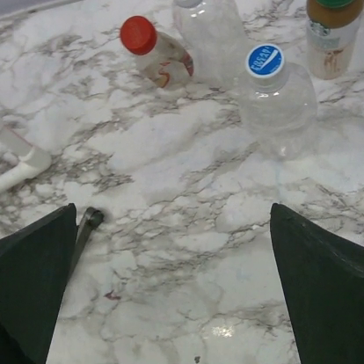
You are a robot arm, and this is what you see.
- What lateral offset do the fingertips have to make up to be aligned with the bottles at x=280, y=104? Spell it out.
- right nine centimetres
- Tool tip moves 10 centimetres along its heading. Still short of the bottles at x=280, y=104 afterwards?
- yes
